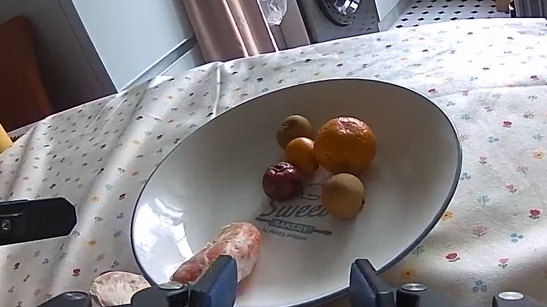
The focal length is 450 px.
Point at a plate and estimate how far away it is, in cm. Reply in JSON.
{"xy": [218, 148], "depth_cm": 34.4}
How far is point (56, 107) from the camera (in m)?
1.236
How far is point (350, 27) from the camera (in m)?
2.001
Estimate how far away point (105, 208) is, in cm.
37.6
